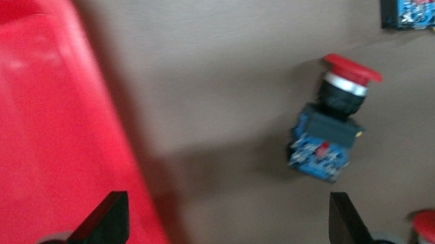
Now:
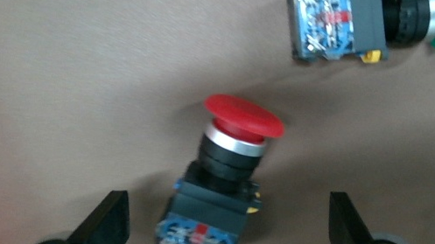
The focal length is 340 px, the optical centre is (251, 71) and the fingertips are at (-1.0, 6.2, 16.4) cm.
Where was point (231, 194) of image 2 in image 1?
[345, 122]
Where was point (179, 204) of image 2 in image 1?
[311, 127]
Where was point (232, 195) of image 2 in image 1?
[346, 123]
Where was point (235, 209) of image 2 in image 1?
[348, 132]
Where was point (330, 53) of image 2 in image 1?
[418, 25]
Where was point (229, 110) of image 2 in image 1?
[345, 63]
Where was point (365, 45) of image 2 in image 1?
out of view
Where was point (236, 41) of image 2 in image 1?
[338, 14]
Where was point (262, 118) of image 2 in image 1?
[368, 69]
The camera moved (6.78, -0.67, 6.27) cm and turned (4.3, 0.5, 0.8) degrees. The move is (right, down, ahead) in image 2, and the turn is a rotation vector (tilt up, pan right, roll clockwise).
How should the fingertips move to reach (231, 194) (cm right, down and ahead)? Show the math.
In image 1: (345, 122)
Lens distortion: small
Corrected for the turn = (345, 122) rotated by (-4.3, -0.5, -0.8) degrees = (344, 147)
Shift in x = 344 - 231 = 113 px
Pixels from centre = 344 - 251 = 93 px
Depth = (focal length * move right - pixels from centre * move ahead) / shift = (340 * 6.78 - 93 * 6.27) / 113 = (2305.2 - 583.11) / 113 = 1722.09 / 113 = 15.2 cm
Right of the camera = (x - centre x) * depth / focal length = (231 - 251) * 15.2 / 340 = -0.9 cm
Down from the camera = (y - centre y) * depth / focal length = (194 - 71) * 15.2 / 340 = 5.5 cm
From the fingertips = (right, down, depth) - fingertips = (-0.9, 5.5, 15.2) - (-1.0, 6.2, 16.4) = (0.1, -0.7, -1.2) cm
Is that point where the fingertips would close? yes
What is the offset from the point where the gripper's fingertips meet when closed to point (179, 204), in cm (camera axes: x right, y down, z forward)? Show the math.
In image 1: (311, 127)
Lens distortion: small
Corrected for the turn = (311, 127) rotated by (-4.3, -0.5, -0.8) degrees = (310, 153)
Shift in x = 310 - 179 = 131 px
Pixels from centre = 310 - 251 = 59 px
Depth = (focal length * move right - pixels from centre * move ahead) / shift = (340 * 6.78 - 59 * 6.27) / 131 = (2305.2 - 369.93) / 131 = 1935.27 / 131 = 14.8 cm
Right of the camera = (x - centre x) * depth / focal length = (179 - 251) * 14.8 / 340 = -3.1 cm
Down from the camera = (y - centre y) * depth / focal length = (204 - 71) * 14.8 / 340 = 5.8 cm
From the fingertips = (right, down, depth) - fingertips = (-3.1, 5.8, 14.8) - (-1.0, 6.2, 16.4) = (-2.1, -0.4, -1.6) cm
Is that point where the fingertips would close? maybe
